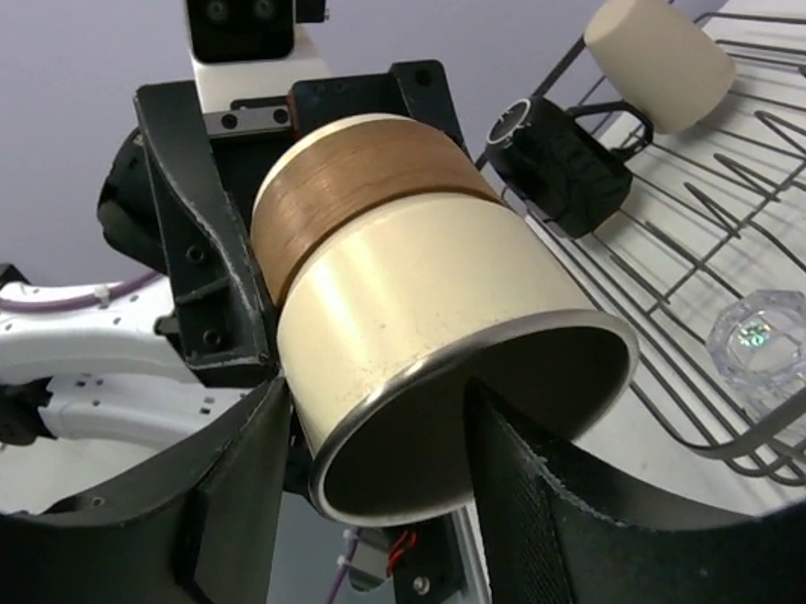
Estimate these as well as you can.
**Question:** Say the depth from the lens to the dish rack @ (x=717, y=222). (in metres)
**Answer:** Roughly 0.438 m

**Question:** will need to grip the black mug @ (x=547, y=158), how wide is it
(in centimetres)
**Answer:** Roughly 12.0 cm

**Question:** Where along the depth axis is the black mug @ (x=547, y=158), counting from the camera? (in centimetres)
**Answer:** Roughly 47.8 cm

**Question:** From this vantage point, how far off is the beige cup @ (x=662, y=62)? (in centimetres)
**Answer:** Roughly 45.3 cm

